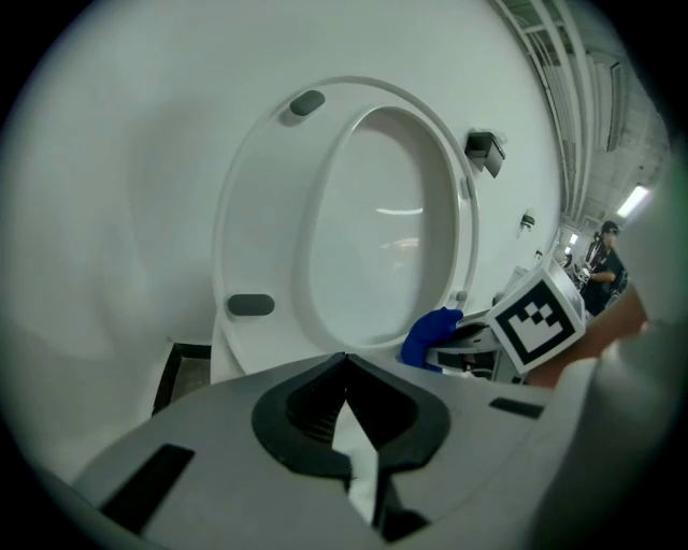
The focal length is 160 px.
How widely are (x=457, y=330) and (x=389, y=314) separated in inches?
4.19

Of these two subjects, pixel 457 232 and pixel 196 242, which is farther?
pixel 196 242

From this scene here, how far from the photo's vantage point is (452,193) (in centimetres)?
21.9

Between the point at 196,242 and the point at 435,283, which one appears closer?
the point at 435,283

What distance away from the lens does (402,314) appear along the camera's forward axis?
23.4cm

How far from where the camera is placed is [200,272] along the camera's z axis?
0.363 meters

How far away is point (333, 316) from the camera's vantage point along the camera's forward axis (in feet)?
0.609

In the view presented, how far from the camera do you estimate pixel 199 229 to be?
12.81 inches

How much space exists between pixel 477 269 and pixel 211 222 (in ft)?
4.354

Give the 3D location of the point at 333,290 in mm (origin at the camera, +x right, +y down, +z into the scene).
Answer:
(-12, 19, 184)

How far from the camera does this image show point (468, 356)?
14.1 centimetres

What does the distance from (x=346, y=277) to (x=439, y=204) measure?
0.624 ft

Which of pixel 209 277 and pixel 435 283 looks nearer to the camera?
pixel 435 283

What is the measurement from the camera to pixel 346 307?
0.631 feet

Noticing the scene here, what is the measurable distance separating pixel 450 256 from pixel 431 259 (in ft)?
0.129

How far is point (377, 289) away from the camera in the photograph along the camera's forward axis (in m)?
0.208

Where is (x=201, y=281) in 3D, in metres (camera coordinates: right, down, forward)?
(-0.403, 0.022, 0.371)

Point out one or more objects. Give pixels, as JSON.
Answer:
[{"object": "grey bumper", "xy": [249, 306]}, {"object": "person", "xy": [607, 252]}]
